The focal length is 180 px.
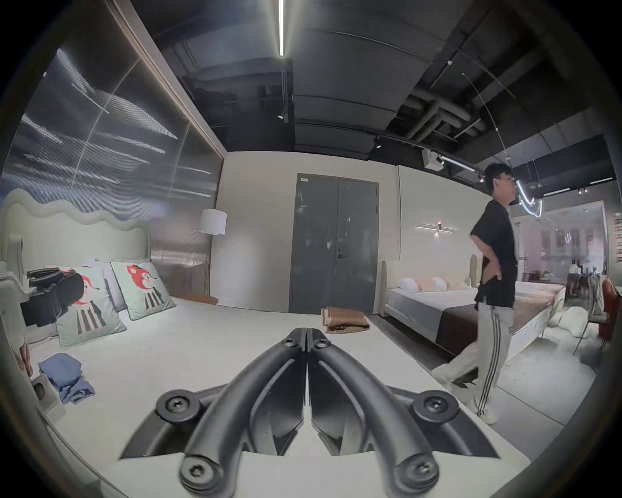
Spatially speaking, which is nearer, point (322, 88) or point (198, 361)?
point (198, 361)

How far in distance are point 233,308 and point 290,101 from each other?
2365mm

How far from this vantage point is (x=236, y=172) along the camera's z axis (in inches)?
114.74

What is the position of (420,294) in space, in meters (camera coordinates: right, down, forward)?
(1.546, 0.621, 2.251)

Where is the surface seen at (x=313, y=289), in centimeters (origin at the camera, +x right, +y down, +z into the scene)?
(3.9, 64.4, 294.7)

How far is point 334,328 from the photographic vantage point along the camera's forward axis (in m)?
1.02

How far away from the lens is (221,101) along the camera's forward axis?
247.7 centimetres

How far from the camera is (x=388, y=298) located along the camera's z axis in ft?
8.96

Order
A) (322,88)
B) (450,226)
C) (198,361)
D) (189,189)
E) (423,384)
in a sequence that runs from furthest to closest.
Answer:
1. (450,226)
2. (189,189)
3. (322,88)
4. (198,361)
5. (423,384)

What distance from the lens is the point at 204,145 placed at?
2.18m

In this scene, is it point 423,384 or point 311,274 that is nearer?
point 423,384

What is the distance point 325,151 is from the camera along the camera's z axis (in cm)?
293.6

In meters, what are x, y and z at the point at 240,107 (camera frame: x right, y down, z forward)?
(-1.383, -2.775, 2.726)

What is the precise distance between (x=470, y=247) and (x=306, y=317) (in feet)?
13.44

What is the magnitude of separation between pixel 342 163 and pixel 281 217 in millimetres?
1455

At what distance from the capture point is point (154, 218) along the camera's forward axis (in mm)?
1413

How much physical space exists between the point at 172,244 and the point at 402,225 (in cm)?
355.0

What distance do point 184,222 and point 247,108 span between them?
8.395 feet

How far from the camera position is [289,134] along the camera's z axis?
2978 mm

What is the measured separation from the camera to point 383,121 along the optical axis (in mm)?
1976

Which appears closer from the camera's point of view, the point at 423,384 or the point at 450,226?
the point at 423,384

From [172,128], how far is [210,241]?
1840 mm

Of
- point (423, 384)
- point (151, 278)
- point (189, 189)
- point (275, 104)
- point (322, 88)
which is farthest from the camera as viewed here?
point (275, 104)
